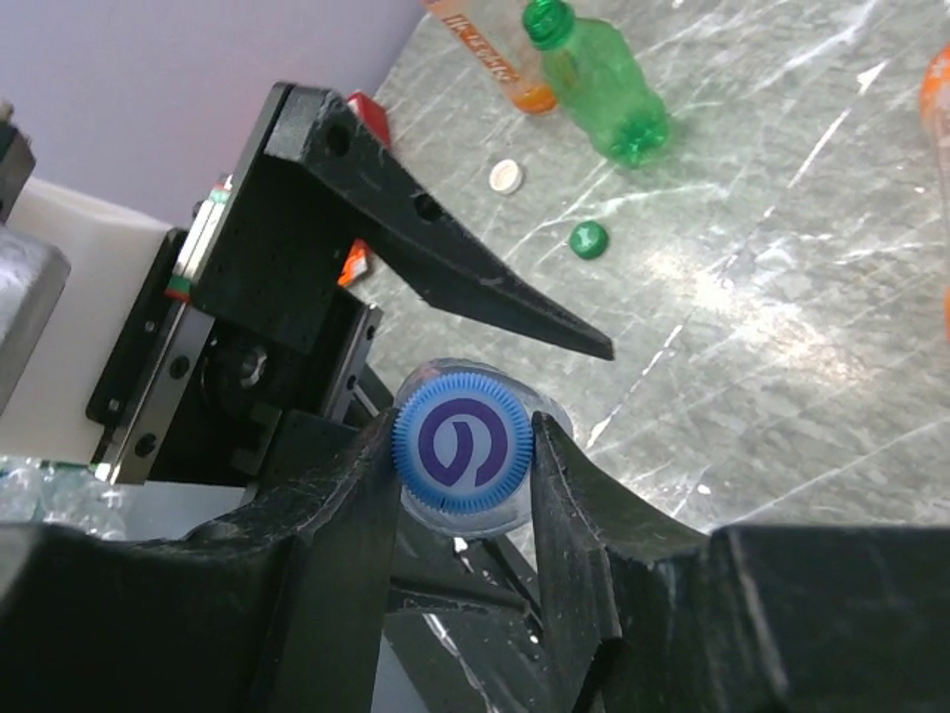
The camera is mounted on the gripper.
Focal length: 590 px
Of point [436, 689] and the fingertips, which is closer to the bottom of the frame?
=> Point [436, 689] is closer to the bottom edge than the fingertips.
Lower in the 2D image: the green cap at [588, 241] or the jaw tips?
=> The jaw tips are lower in the 2D image.
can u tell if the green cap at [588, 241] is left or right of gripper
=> Easy: right.
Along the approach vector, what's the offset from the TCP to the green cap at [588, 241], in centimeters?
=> Roughly 29.2 cm.
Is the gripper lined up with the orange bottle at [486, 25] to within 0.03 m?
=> no
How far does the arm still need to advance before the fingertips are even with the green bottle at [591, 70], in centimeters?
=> Still 30.8 cm.
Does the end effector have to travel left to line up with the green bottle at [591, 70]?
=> no
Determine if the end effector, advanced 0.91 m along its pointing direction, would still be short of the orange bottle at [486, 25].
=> no
